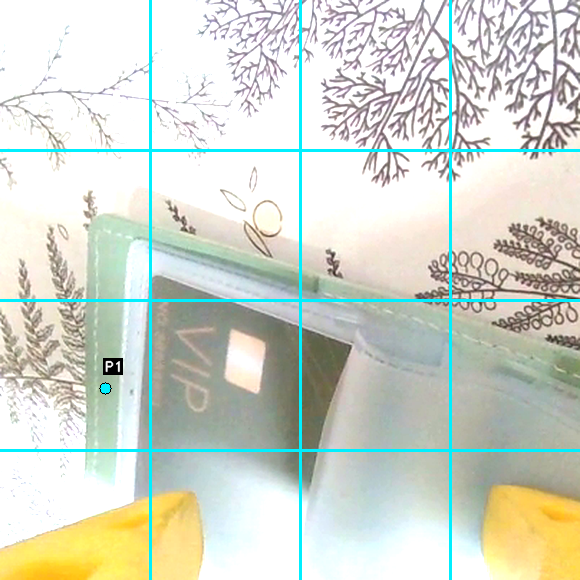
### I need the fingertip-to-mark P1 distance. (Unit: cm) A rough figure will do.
7 cm

